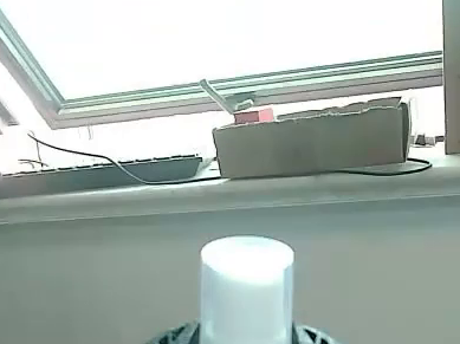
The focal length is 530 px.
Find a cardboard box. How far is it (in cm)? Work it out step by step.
Location: (357, 135)
Opposite edges: (216, 152), (410, 128)
Size in pixels = sqrt((410 - 216)^2 + (152 - 128)^2) = 195 px
Real size: about 17.6 cm
Depth = focal length * real size / size in pixels = 530 * 17.6 / 195 = 47.8 cm
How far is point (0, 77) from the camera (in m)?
0.961
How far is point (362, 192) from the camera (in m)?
0.480
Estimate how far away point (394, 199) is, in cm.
51.2
